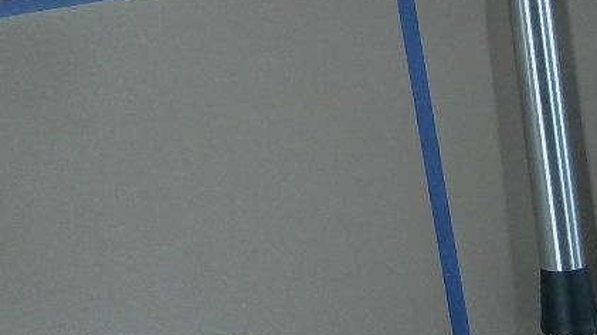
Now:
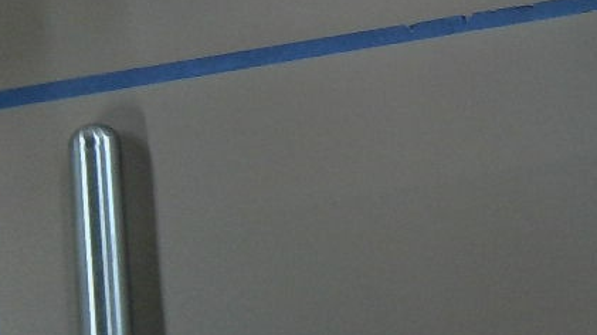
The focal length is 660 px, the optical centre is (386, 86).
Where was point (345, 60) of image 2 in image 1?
out of view
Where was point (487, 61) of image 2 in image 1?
out of view
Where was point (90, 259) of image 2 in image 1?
[533, 72]
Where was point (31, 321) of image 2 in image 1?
[466, 132]
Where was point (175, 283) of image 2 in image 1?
[591, 100]
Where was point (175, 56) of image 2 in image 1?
out of view
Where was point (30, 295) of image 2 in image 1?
[463, 110]
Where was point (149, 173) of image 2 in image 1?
[565, 3]
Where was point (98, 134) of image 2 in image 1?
out of view
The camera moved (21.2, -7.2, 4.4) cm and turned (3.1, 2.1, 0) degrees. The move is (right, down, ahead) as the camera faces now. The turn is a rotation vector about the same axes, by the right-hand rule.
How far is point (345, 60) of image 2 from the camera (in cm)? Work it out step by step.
Same point in image 1: out of view, so can't triangulate
Estimated depth: about 35.1 cm
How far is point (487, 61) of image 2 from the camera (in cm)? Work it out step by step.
Same point in image 1: out of view, so can't triangulate
Estimated depth: about 35.3 cm
